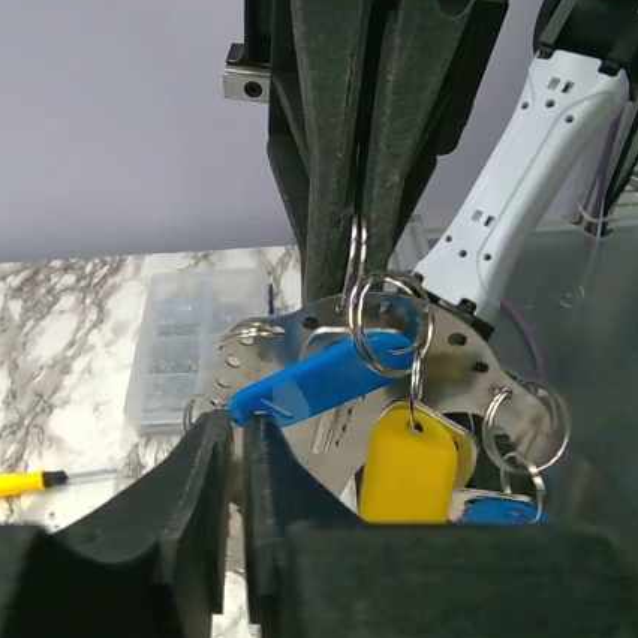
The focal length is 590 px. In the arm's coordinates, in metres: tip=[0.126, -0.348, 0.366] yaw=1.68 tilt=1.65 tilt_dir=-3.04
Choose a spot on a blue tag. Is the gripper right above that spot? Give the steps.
Blue tag: at (331, 376)
Spot straight below the gripper: (239, 427)
Gap right in the image ≈ 0.023 m
Gap up in the image ≈ -0.003 m
Image right, in the arm's axes = (cos(yaw), sin(yaw)) = (cos(1.68), sin(1.68)) = (-0.109, 0.994)
Image up, in the arm's axes = (-sin(yaw), cos(yaw)) = (-0.994, -0.109)
Move = gap right × image right + gap up × image up = 0.023 × (-0.109, 0.994) + (-0.003) × (-0.994, -0.109) = (0.000, 0.023) m
New position = tip + move = (0.126, -0.348) + (0.000, 0.023) = (0.126, -0.325) m
Length of the move = √(0.000² + 0.023²) = 0.023 m
Lined up (within 0.02 m)? 0.023 ≥ 0.02, so no
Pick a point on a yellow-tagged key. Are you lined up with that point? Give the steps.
Yellow-tagged key: at (412, 465)
Spot straight below the gripper: (239, 427)
Gap right in the image ≈ 0.041 m
Gap up in the image ≈ -0.013 m
Image right, in the arm's axes = (cos(yaw), sin(yaw)) = (cos(1.68), sin(1.68)) = (-0.109, 0.994)
Image up, in the arm's axes = (-sin(yaw), cos(yaw)) = (-0.994, -0.109)
Move = gap right × image right + gap up × image up = 0.041 × (-0.109, 0.994) + (-0.013) × (-0.994, -0.109) = (0.008, 0.042) m
New position = tip + move = (0.126, -0.348) + (0.008, 0.042) = (0.134, -0.306) m
Length of the move = √(0.008² + 0.042²) = 0.043 m
Lined up (within 0.02 m)? 0.043 ≥ 0.02, so no
